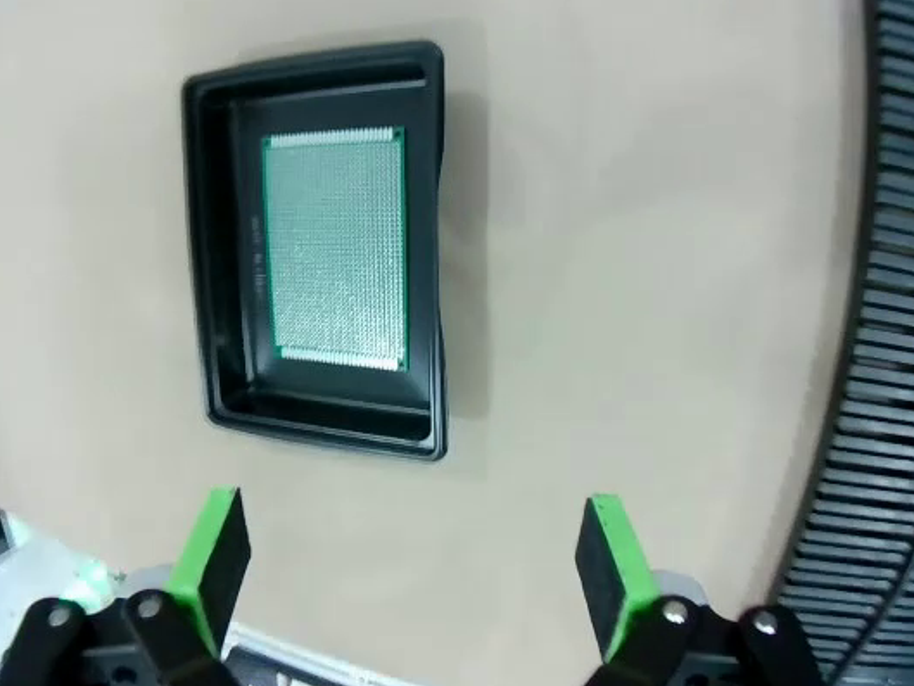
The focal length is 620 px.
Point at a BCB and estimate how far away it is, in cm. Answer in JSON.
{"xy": [336, 251], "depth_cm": 31.0}
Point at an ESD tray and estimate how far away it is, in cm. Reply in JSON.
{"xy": [216, 251], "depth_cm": 31.5}
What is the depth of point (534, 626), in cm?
32.1
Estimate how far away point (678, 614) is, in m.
0.088
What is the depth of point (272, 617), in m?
0.401
